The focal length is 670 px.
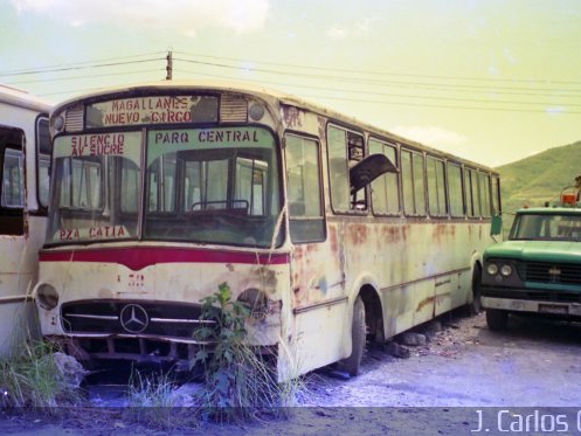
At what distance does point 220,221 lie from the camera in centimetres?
596

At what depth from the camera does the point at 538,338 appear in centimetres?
1072

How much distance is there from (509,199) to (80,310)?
34722 mm

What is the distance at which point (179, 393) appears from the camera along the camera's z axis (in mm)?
5586

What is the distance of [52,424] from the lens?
17.8 ft

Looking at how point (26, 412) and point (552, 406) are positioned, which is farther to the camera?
point (552, 406)

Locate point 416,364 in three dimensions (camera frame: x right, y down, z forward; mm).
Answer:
(1626, 1882, 8624)

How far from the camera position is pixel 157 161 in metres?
6.10

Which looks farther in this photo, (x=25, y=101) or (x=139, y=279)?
(x=25, y=101)

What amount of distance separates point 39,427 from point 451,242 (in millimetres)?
8347

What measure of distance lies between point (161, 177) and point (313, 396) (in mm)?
2578

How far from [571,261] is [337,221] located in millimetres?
4600

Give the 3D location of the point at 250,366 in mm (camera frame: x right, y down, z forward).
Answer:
(-336, 1256, 5659)

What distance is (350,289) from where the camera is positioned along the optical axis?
24.4 ft

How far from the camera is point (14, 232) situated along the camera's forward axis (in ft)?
23.7

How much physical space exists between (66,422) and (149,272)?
4.60 ft

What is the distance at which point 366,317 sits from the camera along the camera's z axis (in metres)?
8.39

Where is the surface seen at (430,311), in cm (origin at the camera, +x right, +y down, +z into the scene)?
(224, 149, 1071)

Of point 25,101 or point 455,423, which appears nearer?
point 455,423

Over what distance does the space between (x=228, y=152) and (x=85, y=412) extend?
2548 millimetres

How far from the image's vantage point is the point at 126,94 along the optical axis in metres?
6.30
